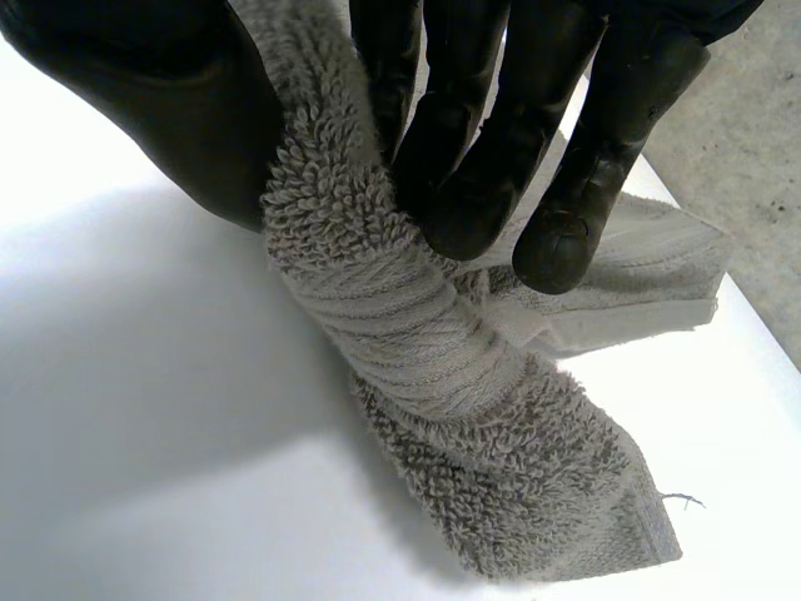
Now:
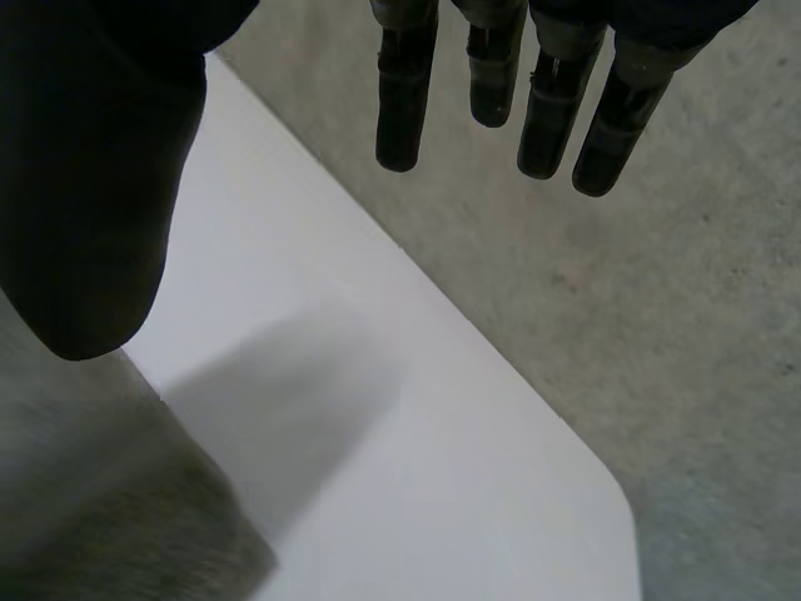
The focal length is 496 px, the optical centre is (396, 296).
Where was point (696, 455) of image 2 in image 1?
out of view
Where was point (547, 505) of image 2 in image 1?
out of view
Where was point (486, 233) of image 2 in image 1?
out of view
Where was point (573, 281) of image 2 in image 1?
out of view
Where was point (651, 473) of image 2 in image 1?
out of view
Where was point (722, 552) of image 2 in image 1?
out of view
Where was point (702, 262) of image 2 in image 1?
out of view
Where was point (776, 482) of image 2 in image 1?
out of view
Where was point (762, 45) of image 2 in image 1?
out of view
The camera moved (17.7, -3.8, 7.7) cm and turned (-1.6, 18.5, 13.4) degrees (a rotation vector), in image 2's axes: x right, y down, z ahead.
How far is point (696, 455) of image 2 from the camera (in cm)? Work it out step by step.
In image 1: out of view, so can't triangulate
Estimated depth: about 52.4 cm
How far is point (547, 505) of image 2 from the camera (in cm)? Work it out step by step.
In image 1: out of view, so can't triangulate
Estimated depth: about 45.0 cm
